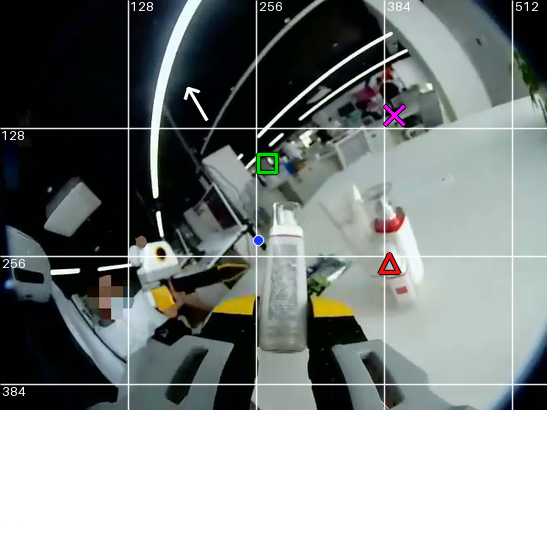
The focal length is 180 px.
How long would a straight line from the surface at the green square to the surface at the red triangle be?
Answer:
Approximately 441.3 cm.
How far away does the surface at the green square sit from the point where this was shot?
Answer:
435.6 cm, roughly.
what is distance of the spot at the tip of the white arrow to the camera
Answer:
The spot at the tip of the white arrow sits about 196.3 cm away.
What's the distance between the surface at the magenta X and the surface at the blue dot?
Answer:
That's roughly 261.0 cm.
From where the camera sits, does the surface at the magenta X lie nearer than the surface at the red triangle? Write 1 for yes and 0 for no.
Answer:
0
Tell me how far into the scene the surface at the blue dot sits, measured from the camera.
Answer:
Its depth is about 99.5 cm.
